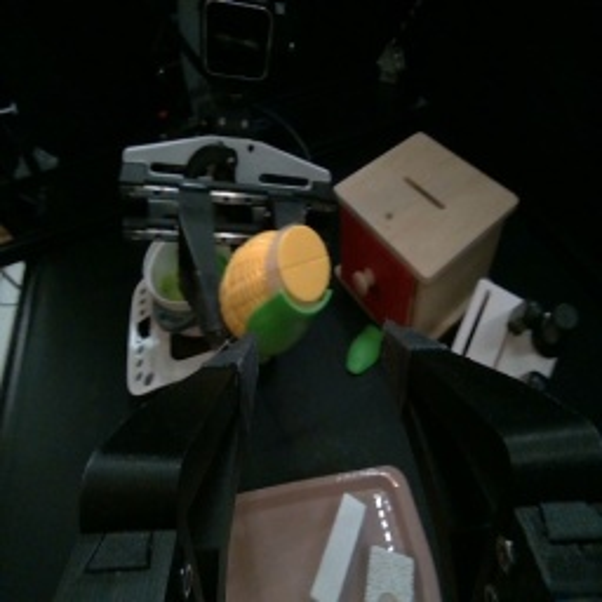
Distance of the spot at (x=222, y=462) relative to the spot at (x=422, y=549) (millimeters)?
About 274 mm.
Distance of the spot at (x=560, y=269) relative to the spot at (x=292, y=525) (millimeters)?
About 440 mm.
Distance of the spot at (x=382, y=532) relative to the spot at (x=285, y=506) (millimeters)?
About 94 mm.
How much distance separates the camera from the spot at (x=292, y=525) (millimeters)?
About 354 mm.
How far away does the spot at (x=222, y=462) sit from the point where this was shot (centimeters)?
About 11.3 cm.
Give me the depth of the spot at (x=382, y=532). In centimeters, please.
About 33.7 cm.
